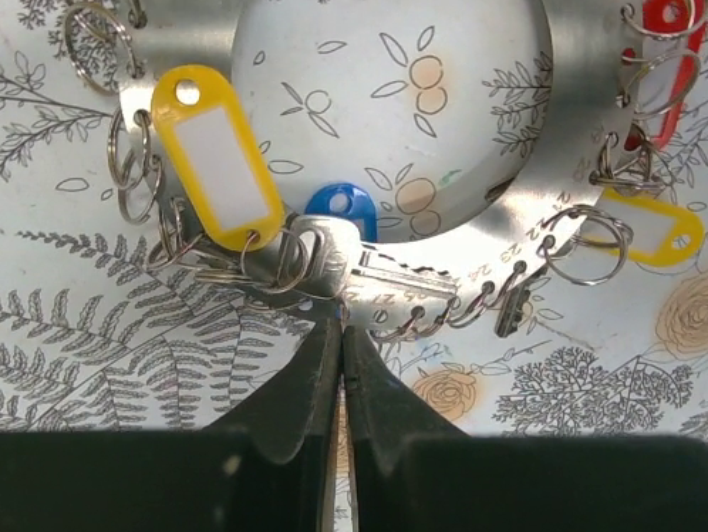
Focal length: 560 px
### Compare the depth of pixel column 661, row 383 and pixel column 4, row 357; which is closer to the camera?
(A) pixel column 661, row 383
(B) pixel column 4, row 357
B

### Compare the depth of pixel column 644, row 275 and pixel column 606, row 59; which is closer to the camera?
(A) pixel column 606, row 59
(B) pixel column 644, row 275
A

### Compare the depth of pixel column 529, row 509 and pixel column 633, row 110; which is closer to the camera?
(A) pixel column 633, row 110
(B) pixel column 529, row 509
B

